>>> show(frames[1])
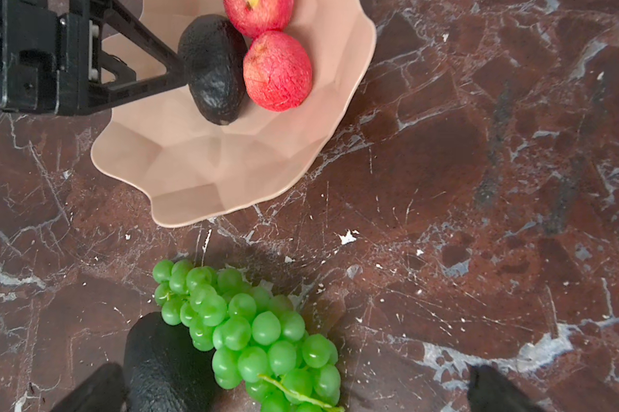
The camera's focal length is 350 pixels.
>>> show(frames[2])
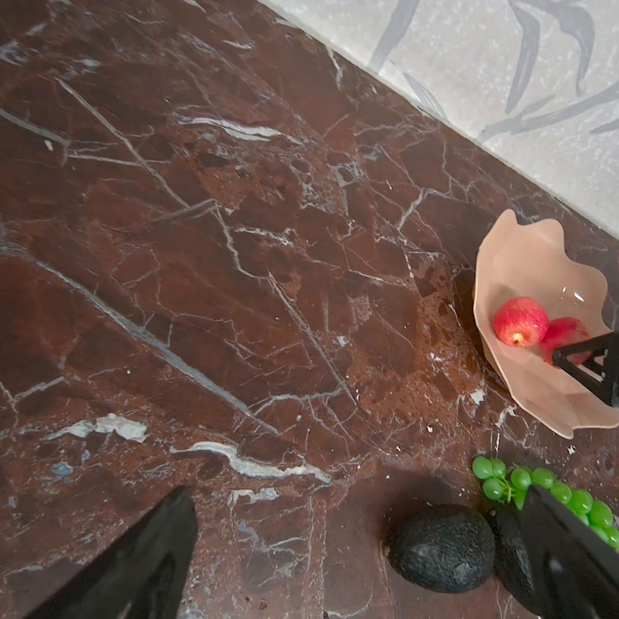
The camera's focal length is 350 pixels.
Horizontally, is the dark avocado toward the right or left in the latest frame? right
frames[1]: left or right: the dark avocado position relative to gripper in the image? left
